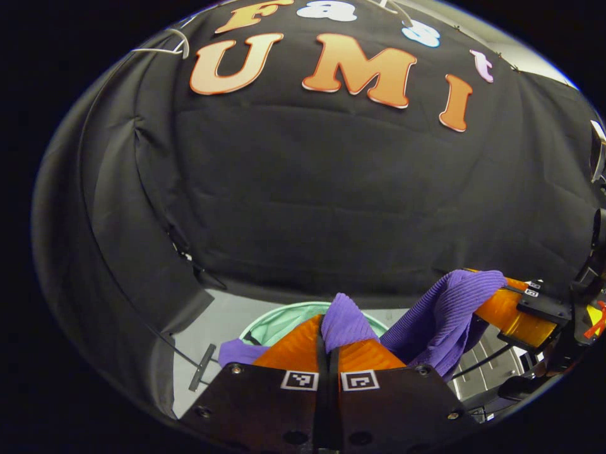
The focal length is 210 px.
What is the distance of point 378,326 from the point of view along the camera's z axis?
374mm

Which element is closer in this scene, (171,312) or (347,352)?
(347,352)

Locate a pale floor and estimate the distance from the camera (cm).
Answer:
(218, 321), 69.9 cm

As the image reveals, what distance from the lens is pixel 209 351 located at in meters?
0.569

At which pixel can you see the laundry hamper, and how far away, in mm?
(284, 318), 399 mm

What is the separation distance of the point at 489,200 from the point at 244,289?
111.3 cm

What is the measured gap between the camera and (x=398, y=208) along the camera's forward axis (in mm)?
655

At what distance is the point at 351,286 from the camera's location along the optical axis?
84.3 centimetres

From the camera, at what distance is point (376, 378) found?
59mm

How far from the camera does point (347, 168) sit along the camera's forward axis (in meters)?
0.603

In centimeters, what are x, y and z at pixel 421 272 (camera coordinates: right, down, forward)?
(53.1, 23.9, 78.2)

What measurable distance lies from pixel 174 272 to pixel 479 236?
127.2cm

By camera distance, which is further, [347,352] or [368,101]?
[368,101]

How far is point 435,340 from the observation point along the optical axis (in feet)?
0.398

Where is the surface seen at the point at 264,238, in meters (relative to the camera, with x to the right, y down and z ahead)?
(-0.146, 0.046, 0.746)

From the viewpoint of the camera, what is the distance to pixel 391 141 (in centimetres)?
54.4

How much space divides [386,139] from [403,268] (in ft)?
1.975

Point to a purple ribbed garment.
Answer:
[445, 315]

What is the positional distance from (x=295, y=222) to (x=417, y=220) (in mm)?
453

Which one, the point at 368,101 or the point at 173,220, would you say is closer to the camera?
the point at 368,101
